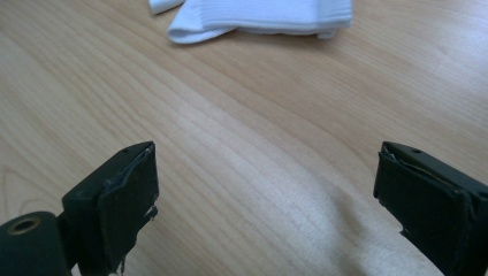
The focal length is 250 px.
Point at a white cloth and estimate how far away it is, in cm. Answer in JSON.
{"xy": [207, 17], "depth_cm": 17.7}
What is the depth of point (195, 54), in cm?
17.9
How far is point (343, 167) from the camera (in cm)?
13.1
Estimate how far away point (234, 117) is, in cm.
15.1
